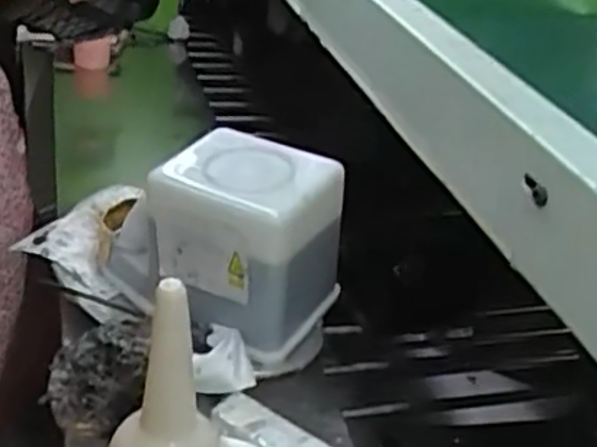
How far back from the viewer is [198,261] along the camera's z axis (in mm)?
776

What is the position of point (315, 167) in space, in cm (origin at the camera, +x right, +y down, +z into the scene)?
(1.6, -5.2, 78.8)

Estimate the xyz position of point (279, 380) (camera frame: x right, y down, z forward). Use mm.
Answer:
(-18, 146, 787)

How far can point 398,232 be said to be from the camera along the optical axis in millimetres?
931

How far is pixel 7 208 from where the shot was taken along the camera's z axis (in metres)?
1.005

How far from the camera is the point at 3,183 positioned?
990mm

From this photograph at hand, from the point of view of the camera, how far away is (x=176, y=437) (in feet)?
2.041

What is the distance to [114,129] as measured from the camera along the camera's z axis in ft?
5.939

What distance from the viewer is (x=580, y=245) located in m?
0.460

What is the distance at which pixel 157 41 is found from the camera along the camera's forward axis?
62.69 inches

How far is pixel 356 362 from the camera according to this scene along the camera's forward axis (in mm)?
889

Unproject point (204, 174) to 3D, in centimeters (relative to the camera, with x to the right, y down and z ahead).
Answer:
(-8.7, -4.5, 76.9)

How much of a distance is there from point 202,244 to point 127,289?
135mm
